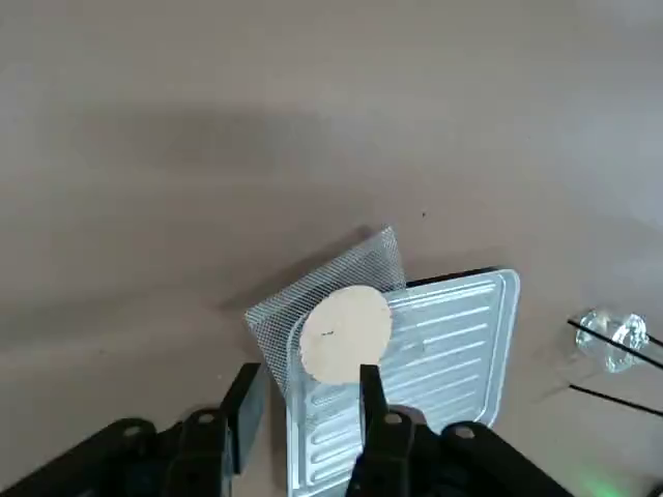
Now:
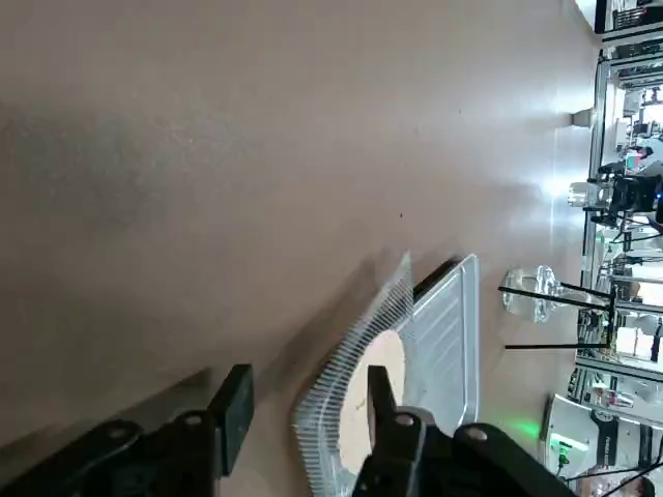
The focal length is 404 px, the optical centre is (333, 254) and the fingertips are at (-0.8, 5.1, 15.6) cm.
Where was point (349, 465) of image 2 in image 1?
[314, 373]
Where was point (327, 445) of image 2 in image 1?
[288, 346]
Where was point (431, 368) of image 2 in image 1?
[436, 354]
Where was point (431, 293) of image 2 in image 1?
[444, 286]
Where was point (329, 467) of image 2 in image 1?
[291, 364]
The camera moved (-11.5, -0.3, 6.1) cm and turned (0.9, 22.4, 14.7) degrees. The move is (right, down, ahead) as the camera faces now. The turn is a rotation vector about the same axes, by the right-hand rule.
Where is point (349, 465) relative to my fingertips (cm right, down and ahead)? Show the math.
In image 1: (314, 373)
Lens distortion: small
With the camera's turn undone = (314, 373) rotated by (-0.9, -22.4, -14.7) degrees = (182, 413)
Disparity in x = 182 − 349 = -167 px
Pixels from centre = 182 − 333 = -151 px
Depth = (focal length × move right − pixels from centre × move ahead) / disparity = (404 × (-11.5) − (-151) × 6.1) / (-167) = (-4646 − (-921.1)) / (-167) = -3724.9 / (-167) = 22.3 cm
Right of the camera ≈ 0.9 cm
Down from the camera ≈ 11.8 cm
Offset = (right, down, depth) − fingertips = (0.9, 11.8, 22.3) − (-0.8, 5.1, 15.6) = (1.7, 6.7, 6.7) cm
Between the fingers? no
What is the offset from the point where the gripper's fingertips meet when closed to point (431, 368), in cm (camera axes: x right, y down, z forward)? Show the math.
In image 1: (436, 354)
Lens distortion: small
With the camera's turn undone = (436, 354) rotated by (-0.9, -22.4, -14.7) degrees = (300, 349)
Disparity in x = 300 − 431 = -131 px
Pixels from centre = 300 − 333 = -33 px
Depth = (focal length × move right − pixels from centre × move ahead) / disparity = (404 × (-11.5) − (-33) × 6.1) / (-131) = (-4646 − (-201.3)) / (-131) = -4444.7 / (-131) = 33.9 cm
Right of the camera = (x − centre x) × depth / focal length = (431 − 333) × 33.9 / 404 = 8.2 cm
Down from the camera = (y − centre y) × depth / focal length = (368 − 254) × 33.9 / 404 = 9.6 cm
Offset = (right, down, depth) − fingertips = (8.2, 9.6, 33.9) − (-0.8, 5.1, 15.6) = (9.0, 4.5, 18.3) cm
Between the fingers? no
